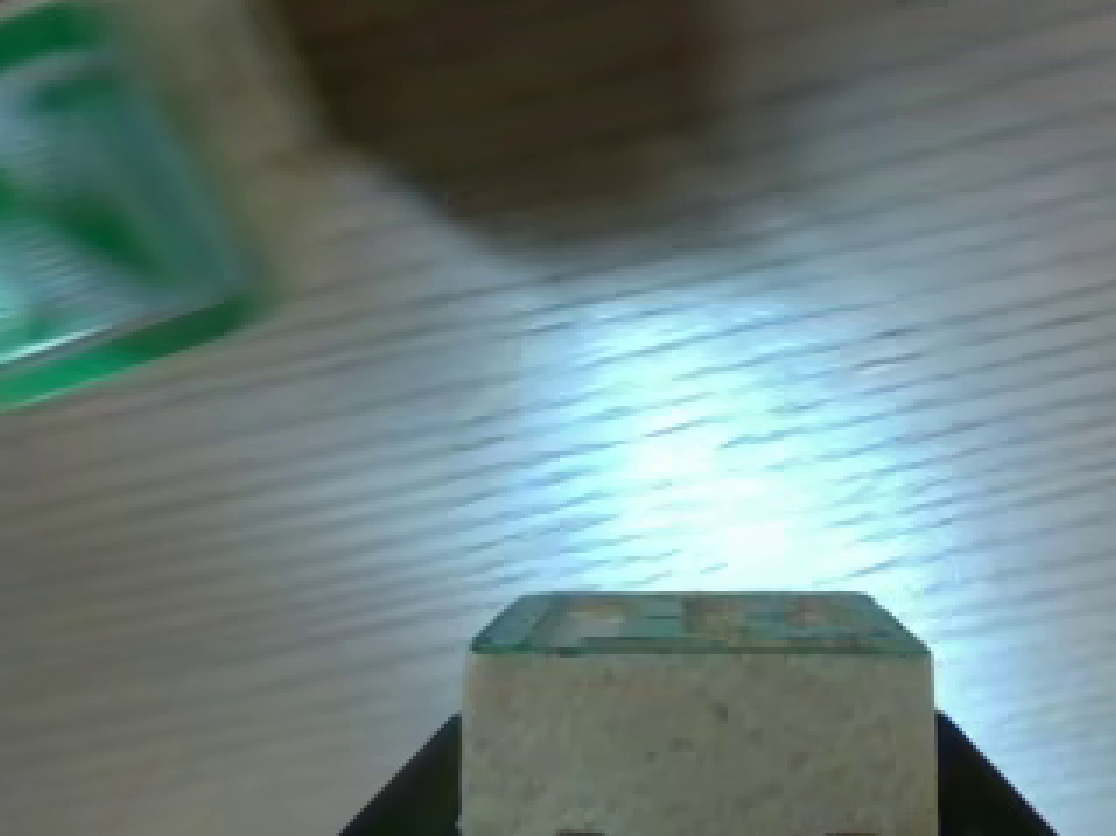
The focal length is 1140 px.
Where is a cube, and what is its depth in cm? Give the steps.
Position in the image: (697, 725)
Edge pixels: (463, 799), (935, 799)
Apparent size = 935 - 463 = 472 px
True size ≈ 3.0 cm
Depth = focal length · true size / apparent size = 1140 · 3.0 / 472 = 7.2 cm
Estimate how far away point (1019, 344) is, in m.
0.137
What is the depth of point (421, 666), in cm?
15.5
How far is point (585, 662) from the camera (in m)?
0.073
